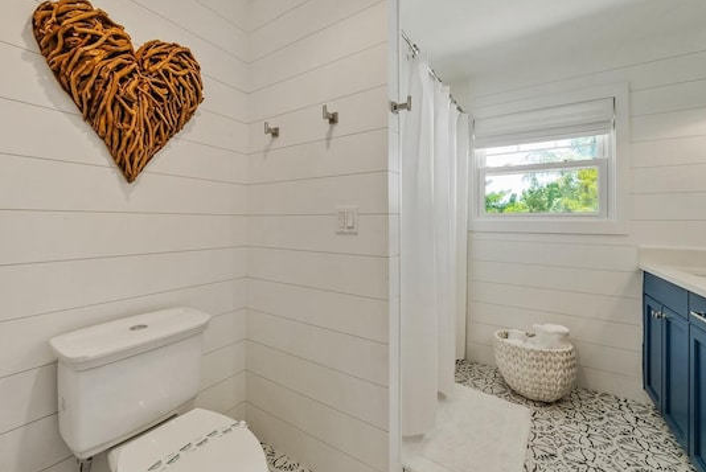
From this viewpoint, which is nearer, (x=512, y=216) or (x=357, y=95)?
(x=357, y=95)

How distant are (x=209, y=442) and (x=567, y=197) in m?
2.55

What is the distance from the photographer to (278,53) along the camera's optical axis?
1573 millimetres

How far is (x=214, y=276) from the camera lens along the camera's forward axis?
60.9 inches

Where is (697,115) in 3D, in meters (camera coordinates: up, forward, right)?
(0.68, 1.93, 1.94)

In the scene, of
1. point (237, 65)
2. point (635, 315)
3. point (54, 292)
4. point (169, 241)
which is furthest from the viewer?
point (635, 315)

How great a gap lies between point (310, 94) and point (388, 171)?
21.4 inches

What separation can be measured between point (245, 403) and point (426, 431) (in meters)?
0.97

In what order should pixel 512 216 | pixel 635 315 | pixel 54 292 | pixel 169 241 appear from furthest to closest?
pixel 512 216, pixel 635 315, pixel 169 241, pixel 54 292

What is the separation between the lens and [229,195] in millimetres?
1607

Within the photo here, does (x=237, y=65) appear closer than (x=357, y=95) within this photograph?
No

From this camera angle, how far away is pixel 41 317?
101 cm

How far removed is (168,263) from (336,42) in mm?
1188

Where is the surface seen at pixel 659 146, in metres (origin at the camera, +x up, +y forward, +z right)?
(0.54, 2.02, 1.82)

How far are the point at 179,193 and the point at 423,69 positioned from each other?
135 cm

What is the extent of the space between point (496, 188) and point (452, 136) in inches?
24.9

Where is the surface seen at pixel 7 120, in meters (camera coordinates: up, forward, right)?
(0.35, 0.94, -1.06)

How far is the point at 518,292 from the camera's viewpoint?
2397 millimetres

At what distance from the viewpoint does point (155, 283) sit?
131 cm

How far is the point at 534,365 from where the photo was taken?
6.58 ft

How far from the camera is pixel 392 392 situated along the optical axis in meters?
1.28

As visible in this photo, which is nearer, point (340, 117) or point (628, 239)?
point (340, 117)

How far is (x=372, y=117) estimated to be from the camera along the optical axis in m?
1.28
